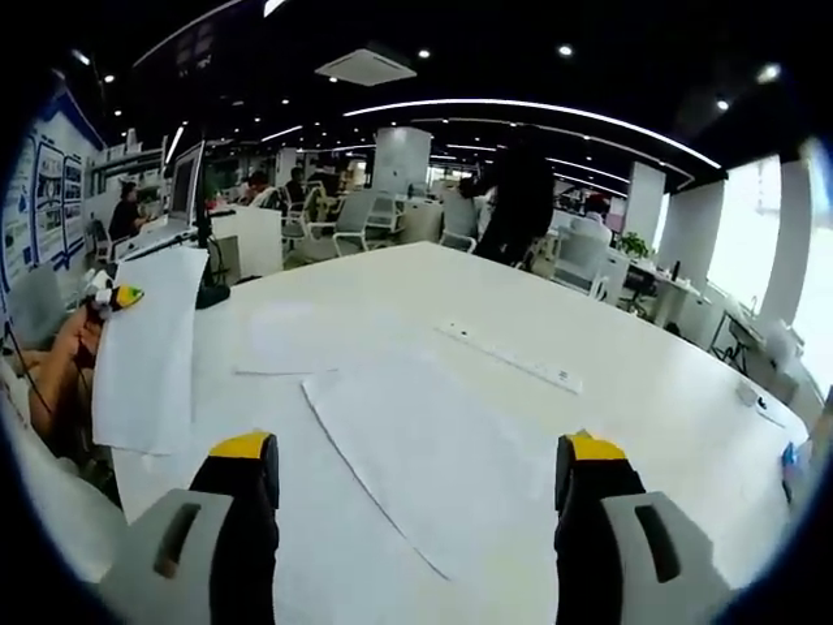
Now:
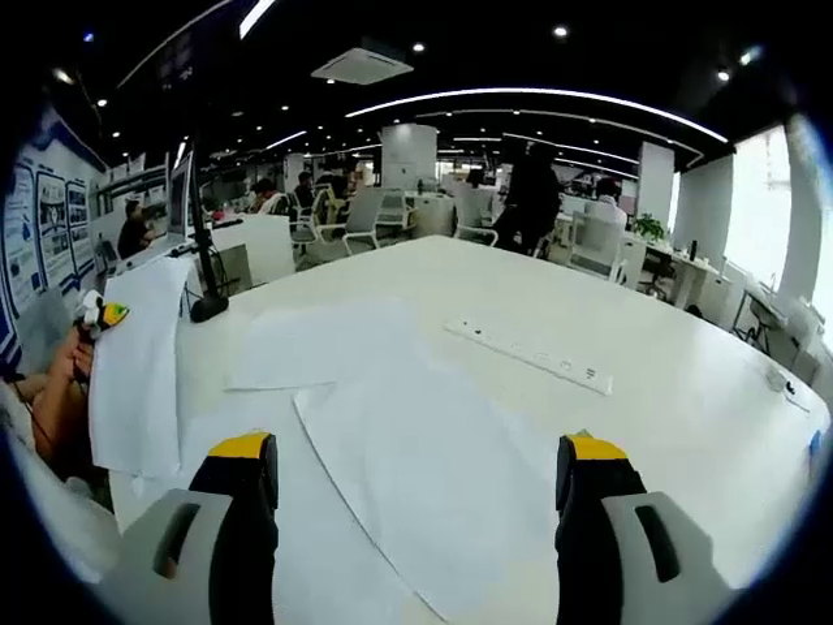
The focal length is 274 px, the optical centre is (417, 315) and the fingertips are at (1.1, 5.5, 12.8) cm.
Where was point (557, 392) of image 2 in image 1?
[535, 391]
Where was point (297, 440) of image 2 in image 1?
[306, 420]
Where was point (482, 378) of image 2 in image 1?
[469, 374]
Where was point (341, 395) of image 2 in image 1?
[346, 381]
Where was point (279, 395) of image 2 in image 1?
[286, 379]
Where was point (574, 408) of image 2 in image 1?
[551, 406]
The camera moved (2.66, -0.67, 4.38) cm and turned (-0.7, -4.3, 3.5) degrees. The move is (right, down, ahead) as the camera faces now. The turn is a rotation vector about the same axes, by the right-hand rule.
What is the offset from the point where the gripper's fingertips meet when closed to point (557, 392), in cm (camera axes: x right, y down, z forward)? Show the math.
In image 1: (535, 391)
Lens distortion: too large to triangulate
Estimated depth ≈ 31.8 cm
Right of the camera ≈ 18.6 cm
Down from the camera ≈ 10.1 cm
Offset = (right, down, depth) - fingertips = (18.6, 10.1, 31.8) - (1.1, 5.5, 12.8) = (17.5, 4.6, 19.0) cm
Between the fingers? no
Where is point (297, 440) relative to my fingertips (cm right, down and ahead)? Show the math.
In image 1: (306, 420)
Lens distortion: too large to triangulate
Estimated depth ≈ 24.5 cm
Right of the camera ≈ -12.5 cm
Down from the camera ≈ 13.0 cm
Offset = (right, down, depth) - fingertips = (-12.5, 13.0, 24.5) - (1.1, 5.5, 12.8) = (-13.6, 7.5, 11.7) cm
Between the fingers? no
